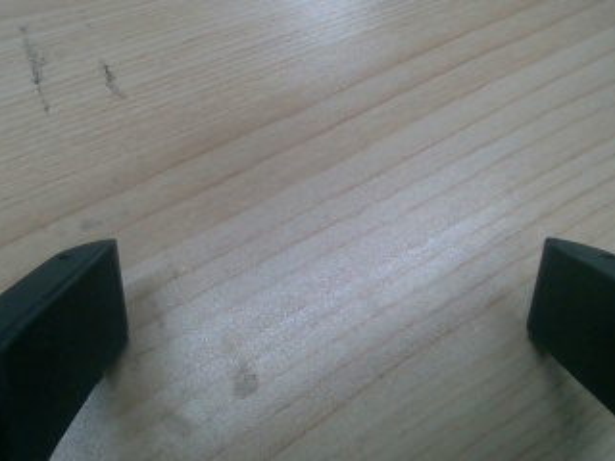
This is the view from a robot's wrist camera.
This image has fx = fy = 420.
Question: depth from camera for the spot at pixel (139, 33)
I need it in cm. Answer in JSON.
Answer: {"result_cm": 13.8}

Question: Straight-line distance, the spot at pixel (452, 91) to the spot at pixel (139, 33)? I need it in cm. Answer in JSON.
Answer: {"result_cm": 10.5}

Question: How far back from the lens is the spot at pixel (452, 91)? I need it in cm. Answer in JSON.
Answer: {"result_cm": 13.4}

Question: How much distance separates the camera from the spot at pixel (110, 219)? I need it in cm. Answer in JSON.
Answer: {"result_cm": 11.1}

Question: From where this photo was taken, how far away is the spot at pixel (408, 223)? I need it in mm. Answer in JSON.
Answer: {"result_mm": 116}

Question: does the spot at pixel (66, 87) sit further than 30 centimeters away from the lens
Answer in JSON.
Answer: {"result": false}

